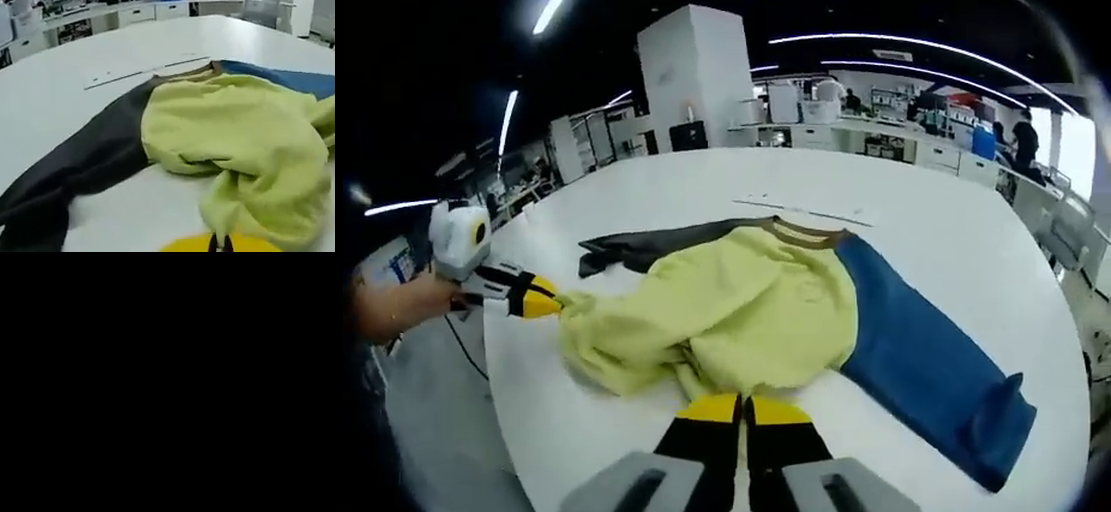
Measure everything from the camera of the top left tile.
Question: how far away is the blue sleeve @ (x=288, y=78) from the camera in this shot
Use inches.
Answer: 15.4

Question: Report the depth value at the grey sleeve @ (x=69, y=176). Use inches.
Answer: 8.7

Question: Estimate the distance between the camera and the garment @ (x=235, y=139). Use inches.
Answer: 8.9

Question: depth from camera for the spot at (x=89, y=229)
Use inches.
Answer: 7.2

Question: Please tell me the depth of the spot at (x=89, y=227) as seen from the camera. Use inches.
Answer: 7.3

Question: Compute the depth of the spot at (x=126, y=86) in camera coordinates. Use inches.
Answer: 16.5

Question: Please report the distance between the lens and the spot at (x=211, y=211). Use inches.
Answer: 6.6

